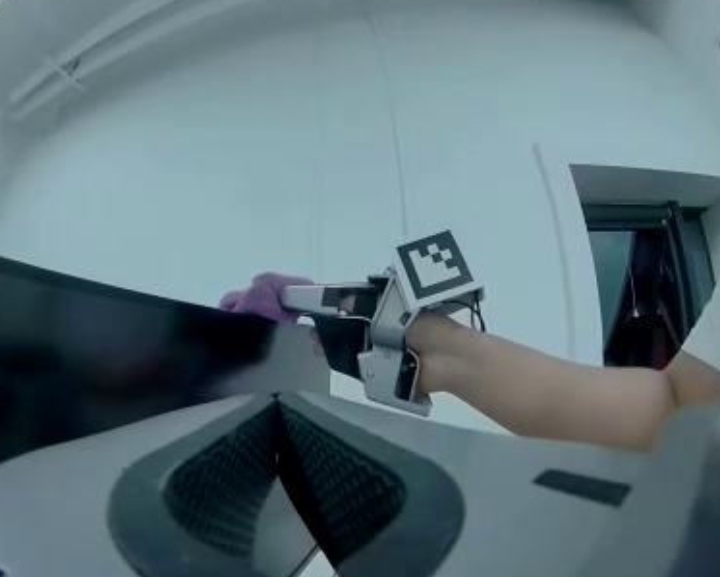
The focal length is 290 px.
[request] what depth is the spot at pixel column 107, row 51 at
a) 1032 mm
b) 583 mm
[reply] a
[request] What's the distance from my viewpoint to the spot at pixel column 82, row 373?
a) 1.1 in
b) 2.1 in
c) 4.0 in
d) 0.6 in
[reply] c
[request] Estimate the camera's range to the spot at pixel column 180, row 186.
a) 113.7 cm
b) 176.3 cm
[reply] a
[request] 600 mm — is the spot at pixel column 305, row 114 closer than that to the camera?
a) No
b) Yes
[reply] a
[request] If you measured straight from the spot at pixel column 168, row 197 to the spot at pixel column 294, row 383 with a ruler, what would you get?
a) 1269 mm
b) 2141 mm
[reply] a
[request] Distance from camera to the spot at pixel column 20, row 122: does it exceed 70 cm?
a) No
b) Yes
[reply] b
